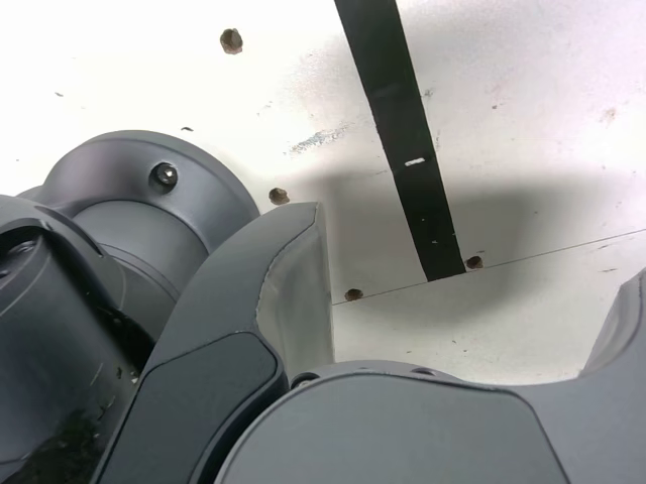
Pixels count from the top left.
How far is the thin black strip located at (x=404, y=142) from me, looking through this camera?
Roughly 16.6cm

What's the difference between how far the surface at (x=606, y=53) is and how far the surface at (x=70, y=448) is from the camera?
Roughly 4.5cm

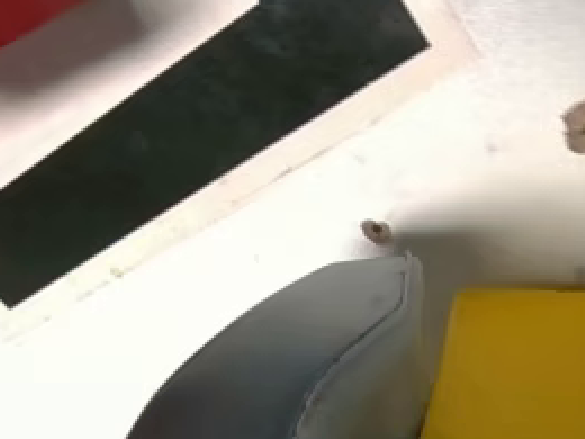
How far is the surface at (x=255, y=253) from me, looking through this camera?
Roughly 15.7cm

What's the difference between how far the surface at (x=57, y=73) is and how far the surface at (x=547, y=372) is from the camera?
Roughly 3.6cm

